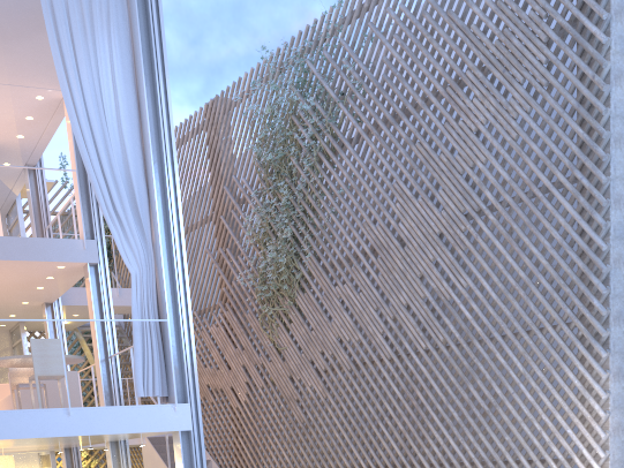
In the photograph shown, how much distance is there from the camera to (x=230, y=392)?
942 centimetres

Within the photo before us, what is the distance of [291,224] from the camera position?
334 inches

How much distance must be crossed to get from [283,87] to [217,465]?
335 centimetres

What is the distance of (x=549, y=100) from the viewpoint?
6.16 metres

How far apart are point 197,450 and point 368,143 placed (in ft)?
8.70

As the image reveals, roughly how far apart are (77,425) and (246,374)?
11.2 feet

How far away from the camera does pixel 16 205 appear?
36.1ft

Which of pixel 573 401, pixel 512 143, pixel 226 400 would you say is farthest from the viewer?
pixel 226 400

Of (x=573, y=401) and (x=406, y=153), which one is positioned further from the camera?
(x=406, y=153)

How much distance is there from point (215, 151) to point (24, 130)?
1.72 meters

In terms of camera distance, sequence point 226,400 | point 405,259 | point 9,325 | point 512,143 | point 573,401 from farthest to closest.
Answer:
point 9,325
point 226,400
point 405,259
point 512,143
point 573,401

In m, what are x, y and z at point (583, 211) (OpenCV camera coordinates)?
(1.54, -0.12, 5.96)

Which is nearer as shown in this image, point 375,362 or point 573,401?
point 573,401

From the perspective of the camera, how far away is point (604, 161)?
5834 mm

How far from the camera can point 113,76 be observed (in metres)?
6.59

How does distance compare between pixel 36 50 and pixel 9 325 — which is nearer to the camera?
pixel 36 50

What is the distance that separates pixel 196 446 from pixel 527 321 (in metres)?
2.19

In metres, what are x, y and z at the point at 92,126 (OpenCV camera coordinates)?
(-1.27, -0.55, 6.42)

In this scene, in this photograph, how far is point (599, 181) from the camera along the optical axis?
589 centimetres

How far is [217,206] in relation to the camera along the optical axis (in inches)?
387

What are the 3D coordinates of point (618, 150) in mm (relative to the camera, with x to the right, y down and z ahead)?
(1680, -419, 5883)

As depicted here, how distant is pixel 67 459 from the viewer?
944cm

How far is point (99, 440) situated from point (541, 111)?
12.4 feet
